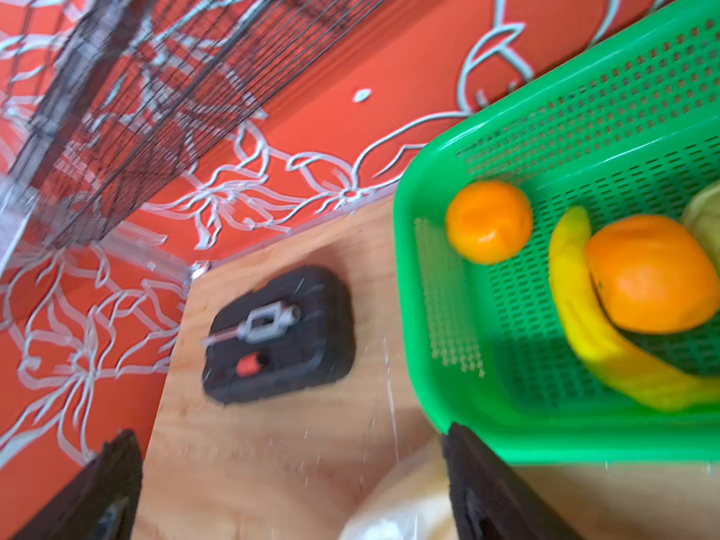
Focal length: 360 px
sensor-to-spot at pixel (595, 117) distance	33.6cm
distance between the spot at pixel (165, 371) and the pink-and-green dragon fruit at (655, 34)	Not in view
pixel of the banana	(598, 340)
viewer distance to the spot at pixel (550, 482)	31.5cm
